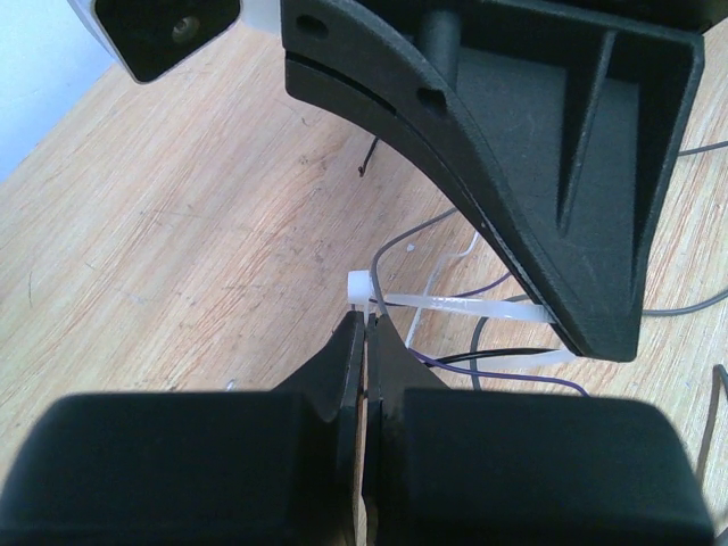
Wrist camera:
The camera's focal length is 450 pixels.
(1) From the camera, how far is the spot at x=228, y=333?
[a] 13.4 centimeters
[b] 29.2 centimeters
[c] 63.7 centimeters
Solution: [b]
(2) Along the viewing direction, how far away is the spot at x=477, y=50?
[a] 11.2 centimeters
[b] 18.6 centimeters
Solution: [a]
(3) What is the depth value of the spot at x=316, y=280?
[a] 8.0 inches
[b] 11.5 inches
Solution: [b]
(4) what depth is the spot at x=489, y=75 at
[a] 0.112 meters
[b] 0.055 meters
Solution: [a]
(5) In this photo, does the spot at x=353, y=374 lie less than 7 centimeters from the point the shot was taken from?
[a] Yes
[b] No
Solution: [b]
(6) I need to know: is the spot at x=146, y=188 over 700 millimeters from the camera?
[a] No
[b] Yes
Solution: [a]
